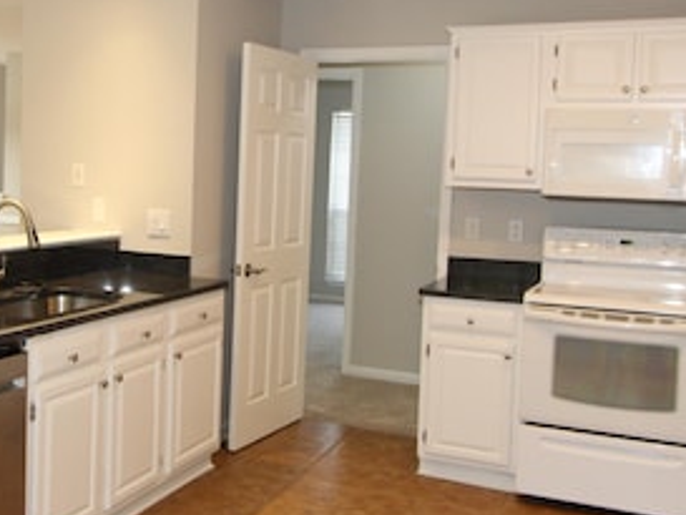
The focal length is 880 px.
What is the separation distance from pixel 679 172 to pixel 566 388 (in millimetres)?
1069

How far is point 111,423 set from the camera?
3.28 m

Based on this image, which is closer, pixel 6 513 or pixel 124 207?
pixel 6 513

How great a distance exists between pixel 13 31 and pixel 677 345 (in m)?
6.00

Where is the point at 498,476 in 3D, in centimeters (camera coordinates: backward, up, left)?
(-427, -100, -69)

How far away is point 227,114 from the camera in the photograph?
4.48 m

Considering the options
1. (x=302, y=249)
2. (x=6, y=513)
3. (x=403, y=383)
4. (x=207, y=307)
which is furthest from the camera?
(x=403, y=383)

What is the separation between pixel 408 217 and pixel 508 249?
4.03 feet

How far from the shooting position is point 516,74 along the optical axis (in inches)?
169

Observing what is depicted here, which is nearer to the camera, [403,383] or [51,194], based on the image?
[51,194]

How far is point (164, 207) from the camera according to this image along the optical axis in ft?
13.9

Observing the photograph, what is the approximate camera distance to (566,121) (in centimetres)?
419

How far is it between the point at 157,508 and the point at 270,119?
1.96 meters

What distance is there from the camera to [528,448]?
409 cm

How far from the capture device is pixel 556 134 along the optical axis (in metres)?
4.20

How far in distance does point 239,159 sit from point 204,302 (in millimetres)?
783

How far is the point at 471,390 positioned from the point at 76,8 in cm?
269

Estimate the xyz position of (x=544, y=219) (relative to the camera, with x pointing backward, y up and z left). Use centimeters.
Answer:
(-464, 20, -100)

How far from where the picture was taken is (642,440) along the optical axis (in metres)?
3.96

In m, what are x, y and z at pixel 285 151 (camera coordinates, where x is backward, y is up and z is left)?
(-4.67, 0.57, 0.32)

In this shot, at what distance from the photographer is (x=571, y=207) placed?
4584mm

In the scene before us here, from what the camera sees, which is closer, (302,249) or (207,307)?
(207,307)

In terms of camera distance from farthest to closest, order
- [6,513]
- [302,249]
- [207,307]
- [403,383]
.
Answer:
[403,383], [302,249], [207,307], [6,513]
